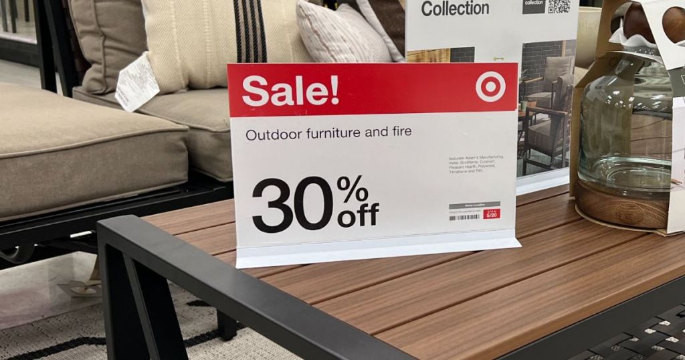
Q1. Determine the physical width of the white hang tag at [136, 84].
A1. roughly 0.09 m

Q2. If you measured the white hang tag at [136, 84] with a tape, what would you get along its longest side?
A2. roughly 0.13 m

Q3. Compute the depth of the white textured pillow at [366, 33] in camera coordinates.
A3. roughly 2.42 m

